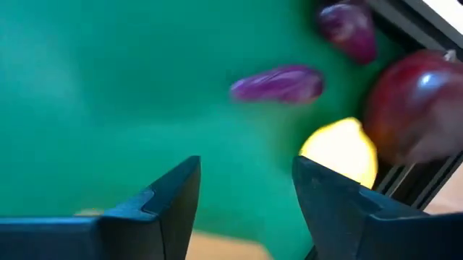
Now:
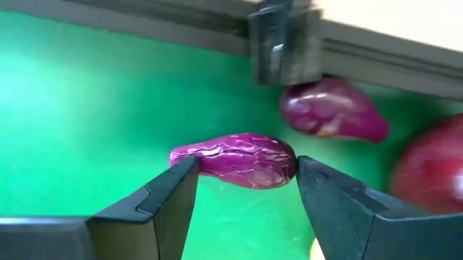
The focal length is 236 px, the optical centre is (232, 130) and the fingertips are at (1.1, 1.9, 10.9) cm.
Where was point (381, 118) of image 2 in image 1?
[373, 42]
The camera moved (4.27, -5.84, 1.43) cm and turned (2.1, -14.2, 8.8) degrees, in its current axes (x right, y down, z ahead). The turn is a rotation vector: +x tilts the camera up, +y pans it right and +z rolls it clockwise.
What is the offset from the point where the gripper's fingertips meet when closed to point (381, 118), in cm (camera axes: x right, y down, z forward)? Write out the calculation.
In image 1: (373, 42)
Lens distortion: small
With the camera's turn undone = (373, 42) rotated by (-2.1, 14.2, -8.8) degrees = (446, 6)
Parallax in y = 6 − 118 = -112 px
Pixels from centre = 6 − 130 = -124 px
Depth = (focal length × move down − pixels from centre × move ahead) / parallax = (236 × (-5.84) − (-124) × 1.43) / (-112) = (-1378.24 − (-177.32)) / (-112) = -1200.92 / (-112) = 10.7 cm
Right of the camera ≈ 6.9 cm
Down from the camera ≈ -0.6 cm
Offset = (right, down, depth) − fingertips = (6.9, -0.6, 10.7) − (1.1, 1.9, 10.9) = (5.8, -2.5, -0.2) cm
Is that point where the fingertips would close? no
